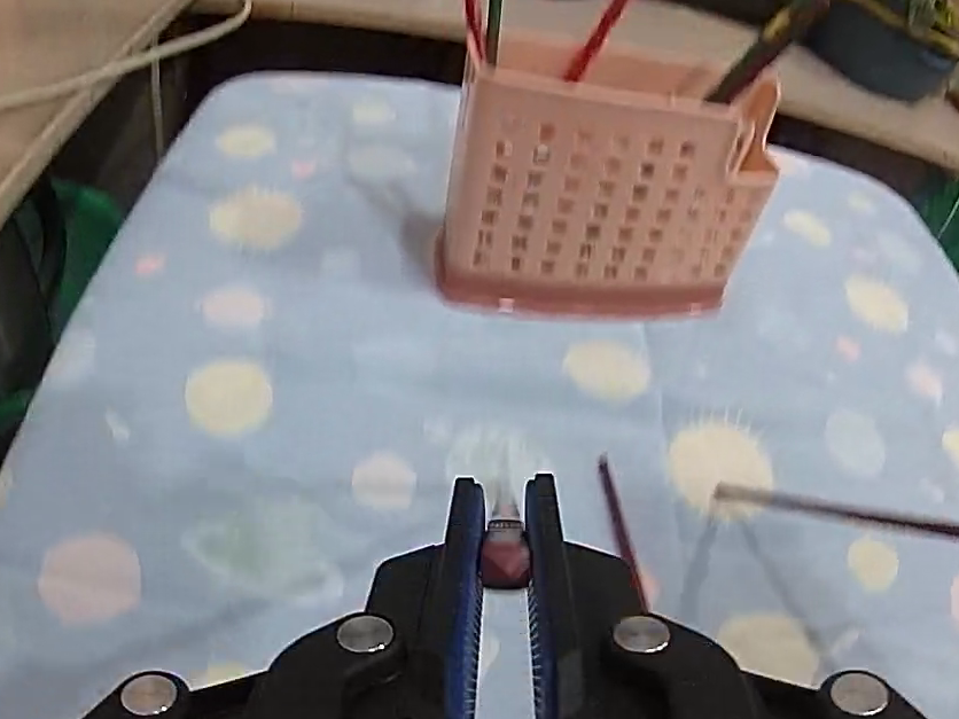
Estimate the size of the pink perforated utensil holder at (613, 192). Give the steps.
Physical size ≈ 15.8 cm
Edges: (592, 316), (630, 51)
Size in pixels = sqrt((630 - 592)^2 + (316 - 51)^2) = 268 px
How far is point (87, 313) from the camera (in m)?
0.348
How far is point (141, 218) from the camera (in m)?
0.411
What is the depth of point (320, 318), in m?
0.382
